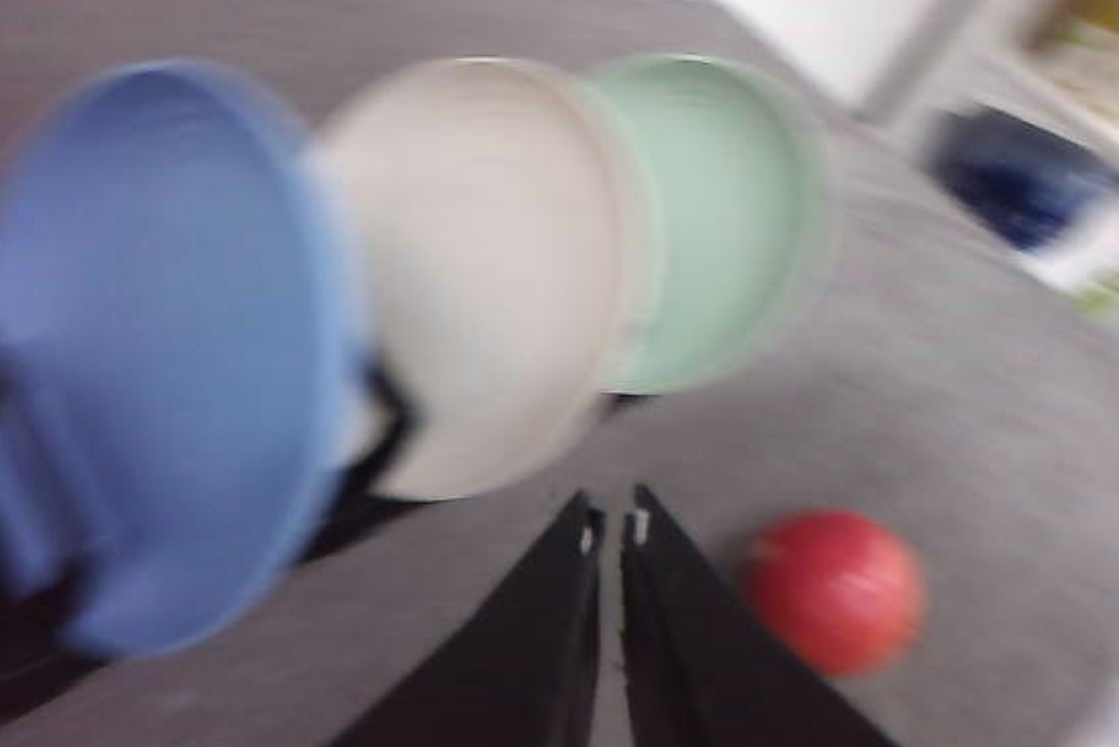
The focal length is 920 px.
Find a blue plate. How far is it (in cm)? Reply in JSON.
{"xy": [160, 308], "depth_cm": 36.2}
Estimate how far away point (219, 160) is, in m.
0.34
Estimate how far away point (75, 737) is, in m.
0.33
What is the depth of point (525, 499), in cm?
48.6
